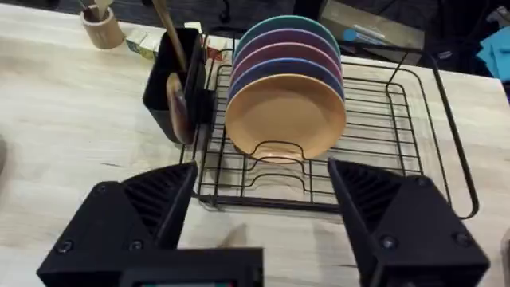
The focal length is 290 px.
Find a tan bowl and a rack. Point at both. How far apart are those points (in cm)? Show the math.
Tan bowl: at (288, 108), depth ≈ 42.6 cm
Rack: at (390, 142), depth ≈ 54.0 cm
Difference across the image ≈ 20.8 cm
Depth difference = 54.0 - 42.6 = 11.4 cm
Total distance = √(difference across the image² + depth difference²) = √(20.8² + 11.4²) = 23.7 cm
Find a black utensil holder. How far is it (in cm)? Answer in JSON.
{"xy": [199, 100], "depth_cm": 47.9}
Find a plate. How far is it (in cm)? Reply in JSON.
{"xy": [282, 50], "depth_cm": 38.6}
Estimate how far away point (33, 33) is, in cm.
58.7
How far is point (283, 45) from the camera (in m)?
0.39
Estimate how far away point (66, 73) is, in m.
0.55
